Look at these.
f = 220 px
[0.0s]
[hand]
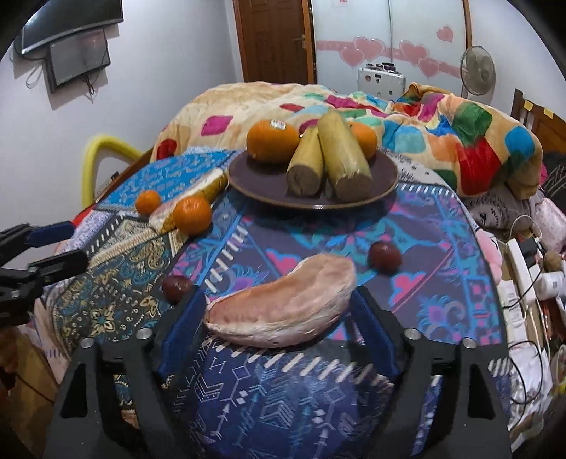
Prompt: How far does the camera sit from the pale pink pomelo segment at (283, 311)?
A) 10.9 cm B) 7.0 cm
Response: A) 10.9 cm

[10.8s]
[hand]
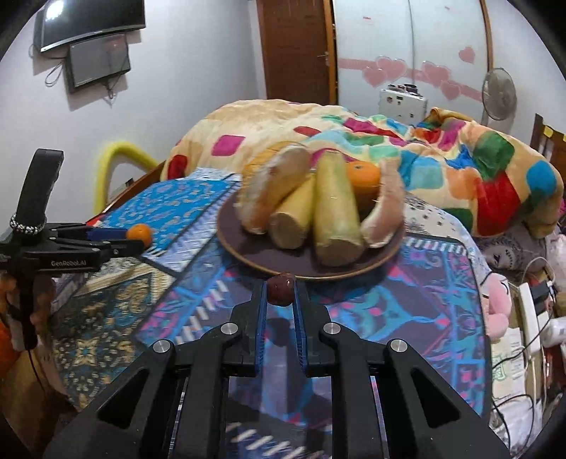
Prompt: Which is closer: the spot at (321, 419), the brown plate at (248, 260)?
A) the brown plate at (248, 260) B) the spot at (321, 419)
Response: B) the spot at (321, 419)

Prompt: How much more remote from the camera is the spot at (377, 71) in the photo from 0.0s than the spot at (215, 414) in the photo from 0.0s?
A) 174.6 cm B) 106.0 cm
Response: B) 106.0 cm

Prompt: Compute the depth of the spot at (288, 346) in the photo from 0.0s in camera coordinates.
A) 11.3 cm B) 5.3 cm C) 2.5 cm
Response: A) 11.3 cm

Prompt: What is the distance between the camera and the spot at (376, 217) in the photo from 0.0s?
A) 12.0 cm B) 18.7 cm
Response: B) 18.7 cm

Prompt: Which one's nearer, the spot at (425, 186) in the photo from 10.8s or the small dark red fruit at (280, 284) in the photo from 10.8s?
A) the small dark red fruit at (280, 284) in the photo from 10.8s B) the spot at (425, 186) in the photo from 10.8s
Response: A) the small dark red fruit at (280, 284) in the photo from 10.8s

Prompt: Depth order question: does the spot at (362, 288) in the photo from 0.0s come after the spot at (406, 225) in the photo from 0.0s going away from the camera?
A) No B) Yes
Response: A) No

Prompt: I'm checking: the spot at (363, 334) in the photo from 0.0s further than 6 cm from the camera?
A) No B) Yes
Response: B) Yes

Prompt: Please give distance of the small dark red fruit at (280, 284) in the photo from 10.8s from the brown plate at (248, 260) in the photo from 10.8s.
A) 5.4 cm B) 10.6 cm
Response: A) 5.4 cm

